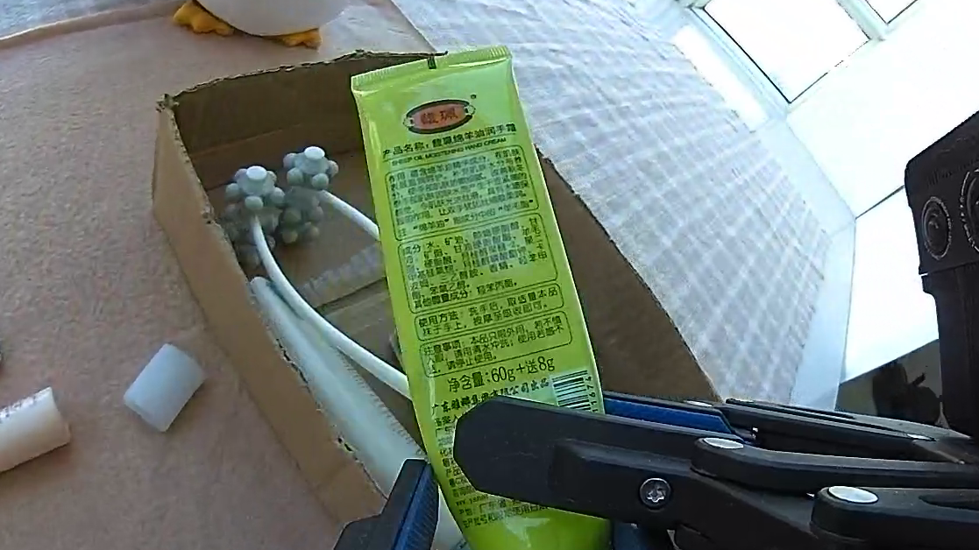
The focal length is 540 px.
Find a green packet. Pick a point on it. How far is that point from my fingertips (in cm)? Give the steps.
Where the fingertips would meet: at (523, 475), depth ≈ 13.1 cm
Green packet: at (482, 292), depth ≈ 11.3 cm
Forward = object depth − fingertip depth = 11.3 − 13.1 = -1.8 cm
Right of the fingertips ≈ -0.8 cm
Down from the fingertips ≈ -4.4 cm
Total distance = √(forward² + right² + down²) = √((-1.8)² + (-0.8)² + (-4.4)²) = 4.8 cm
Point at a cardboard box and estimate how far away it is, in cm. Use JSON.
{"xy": [223, 125], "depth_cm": 18.6}
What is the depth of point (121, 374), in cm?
15.9
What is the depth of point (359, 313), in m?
0.231
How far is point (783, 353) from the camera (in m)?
0.480
